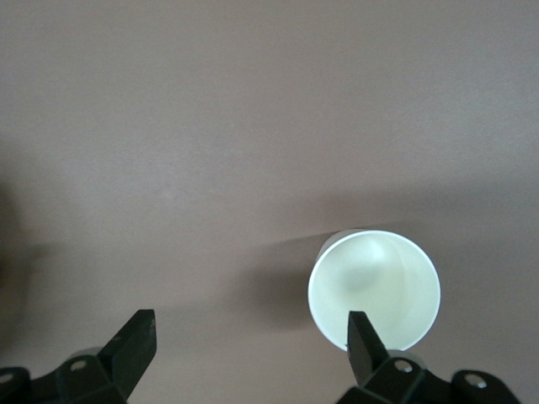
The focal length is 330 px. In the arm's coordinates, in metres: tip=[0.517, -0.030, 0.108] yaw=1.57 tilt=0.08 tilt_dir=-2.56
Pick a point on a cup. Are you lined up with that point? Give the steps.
Cup: pixel (375, 290)
Where the gripper would land: (266, 275)
Gap right in the image: about 0.090 m
Gap up in the image: about -0.013 m
Image right, in the arm's axes = (cos(yaw), sin(yaw)) = (cos(1.57), sin(1.57)) = (0.001, 1.000)
Image up, in the arm's axes = (-sin(yaw), cos(yaw)) = (-1.000, 0.001)
Move = gap right * image right + gap up * image up = 0.090 * (0.001, 1.000) + (-0.013) * (-1.000, 0.001) = (0.013, 0.090) m
Goal = tip + move = (0.517, -0.030) + (0.013, 0.090) = (0.530, 0.060) m
Distance to move = sqrt(0.013^2 + 0.090^2) = 0.091 m
Lined up (within 0.02 m)? 0.091 >= 0.02, so no
